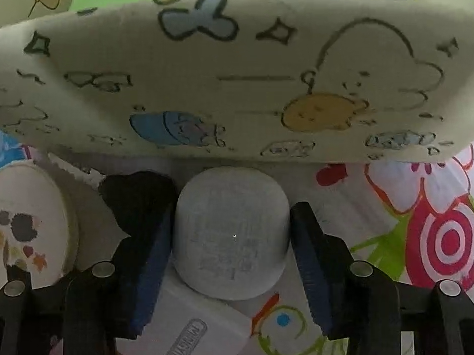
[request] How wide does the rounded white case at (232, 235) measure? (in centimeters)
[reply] 4.2
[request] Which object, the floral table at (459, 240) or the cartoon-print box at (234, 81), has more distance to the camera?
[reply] floral table
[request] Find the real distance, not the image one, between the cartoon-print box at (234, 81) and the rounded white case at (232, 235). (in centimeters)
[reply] 6.6
